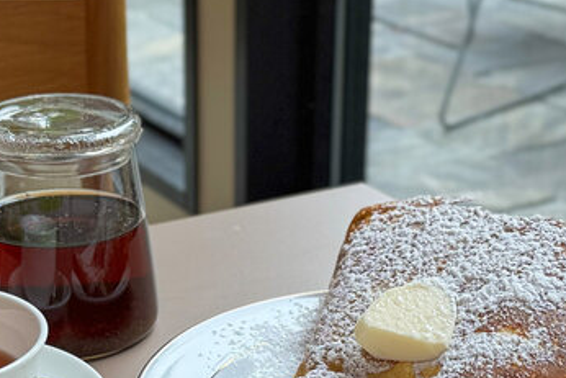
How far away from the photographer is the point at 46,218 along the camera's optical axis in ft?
2.39

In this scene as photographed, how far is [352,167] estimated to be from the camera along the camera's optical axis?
2017 millimetres

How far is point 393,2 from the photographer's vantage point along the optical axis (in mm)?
1950

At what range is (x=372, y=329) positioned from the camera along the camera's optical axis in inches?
25.2

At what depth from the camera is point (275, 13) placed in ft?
6.24

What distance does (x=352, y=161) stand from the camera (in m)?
2.02

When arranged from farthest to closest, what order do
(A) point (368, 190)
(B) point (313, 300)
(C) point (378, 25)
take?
(C) point (378, 25) > (A) point (368, 190) > (B) point (313, 300)

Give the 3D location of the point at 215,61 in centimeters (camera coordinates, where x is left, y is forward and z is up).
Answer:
(11, 199, 20)

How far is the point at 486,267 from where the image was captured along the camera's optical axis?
0.68m

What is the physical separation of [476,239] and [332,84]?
4.15ft

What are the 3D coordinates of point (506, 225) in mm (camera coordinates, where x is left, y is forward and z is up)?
(-129, 726, -21)

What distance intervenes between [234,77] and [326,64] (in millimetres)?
144

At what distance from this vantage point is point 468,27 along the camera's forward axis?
6.21ft

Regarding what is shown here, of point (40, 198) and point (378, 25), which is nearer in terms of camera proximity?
point (40, 198)

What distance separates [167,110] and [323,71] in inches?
25.7

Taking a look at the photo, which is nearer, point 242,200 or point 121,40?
point 121,40

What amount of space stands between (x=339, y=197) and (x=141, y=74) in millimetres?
1661

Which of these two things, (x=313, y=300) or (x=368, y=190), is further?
(x=368, y=190)

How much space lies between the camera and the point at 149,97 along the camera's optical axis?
2.58 metres

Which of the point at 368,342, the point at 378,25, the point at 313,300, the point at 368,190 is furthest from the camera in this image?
the point at 378,25

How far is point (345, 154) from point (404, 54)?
182 mm

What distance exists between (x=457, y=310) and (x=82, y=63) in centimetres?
58

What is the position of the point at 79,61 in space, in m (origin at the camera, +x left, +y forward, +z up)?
(0.19, 1.14, 0.12)
